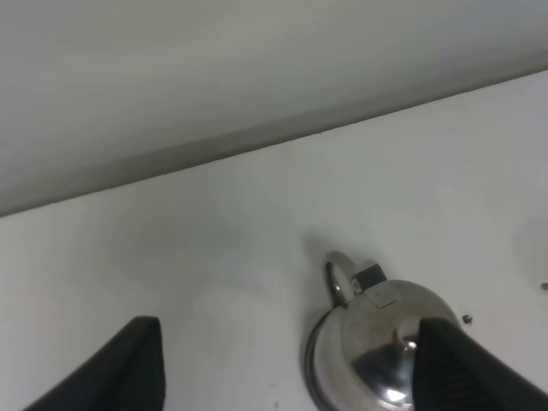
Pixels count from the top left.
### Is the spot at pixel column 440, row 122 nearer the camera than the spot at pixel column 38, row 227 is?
No.

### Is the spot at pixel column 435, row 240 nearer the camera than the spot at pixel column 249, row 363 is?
No.

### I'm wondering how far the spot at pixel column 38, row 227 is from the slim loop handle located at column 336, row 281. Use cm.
23.4 centimeters.

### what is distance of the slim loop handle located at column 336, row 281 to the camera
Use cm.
39.2 centimeters.

